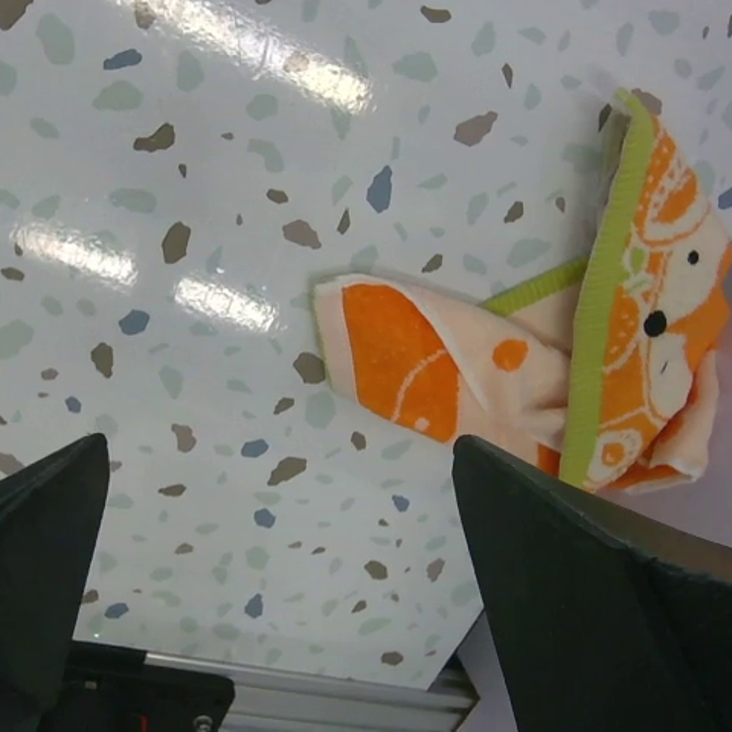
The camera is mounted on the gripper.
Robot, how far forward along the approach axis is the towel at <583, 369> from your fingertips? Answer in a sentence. Measured along the approach axis, the fingertips are short of the towel at <583, 369> by 131 mm.
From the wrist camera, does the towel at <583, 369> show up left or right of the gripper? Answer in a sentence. To center on the towel at <583, 369>, the arm must translate right.
